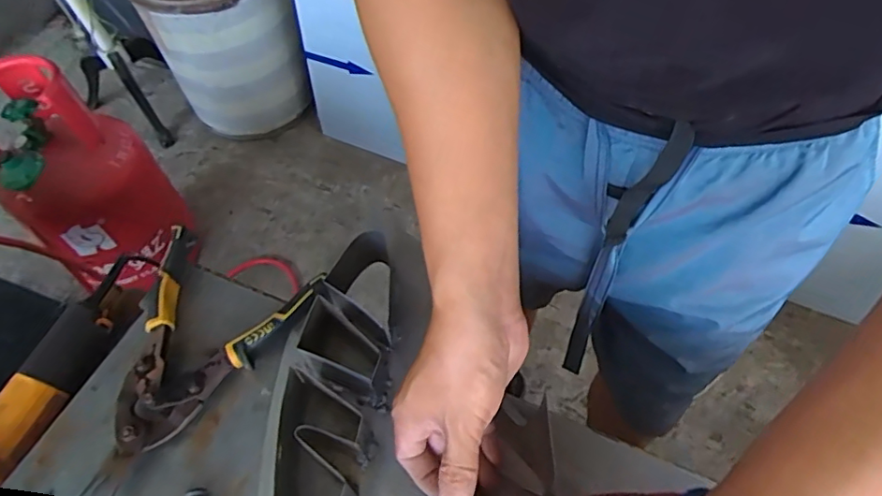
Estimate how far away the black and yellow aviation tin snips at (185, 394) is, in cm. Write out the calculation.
Edges: (190, 237), (116, 447)
Real size ≈ 18.9 cm
Size in pixels = sqrt((190 - 116)^2 + (447 - 237)^2) = 223 px
Focal length ≈ 540 px
Depth = focal length * real size / size in pixels = 540 * 18.9 / 223 = 45.8 cm
